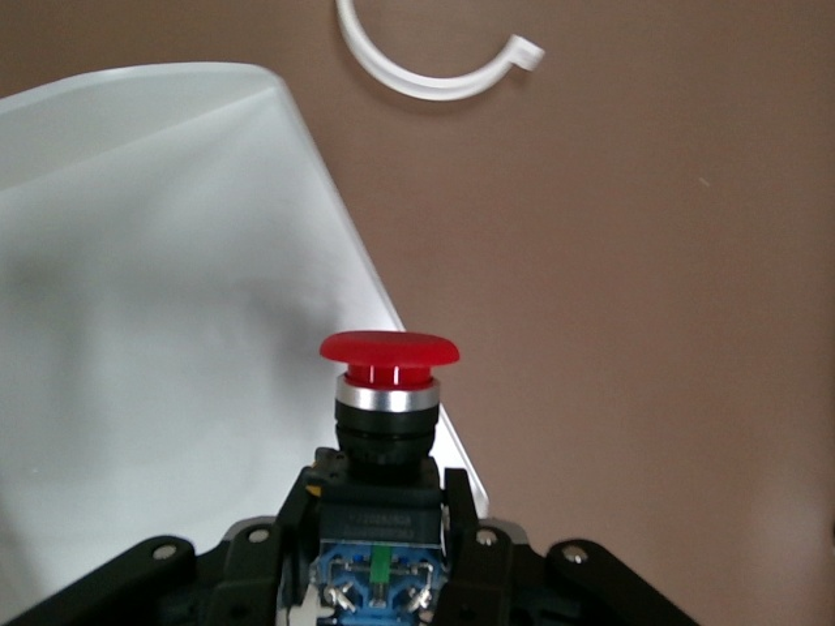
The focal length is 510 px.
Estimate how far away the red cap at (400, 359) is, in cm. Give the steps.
Actual size ≈ 3.6 cm
Endpoints: (326, 358), (454, 361)
Size in the image = √((454 - 326)² + (361 - 358)²) = 128 px
Depth = focal length × actual size / size in the image = 510 × 3.6 / 128 = 14.3 cm
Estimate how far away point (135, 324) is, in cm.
24.3
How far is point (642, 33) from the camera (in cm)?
45.5
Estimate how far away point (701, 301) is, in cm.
46.1
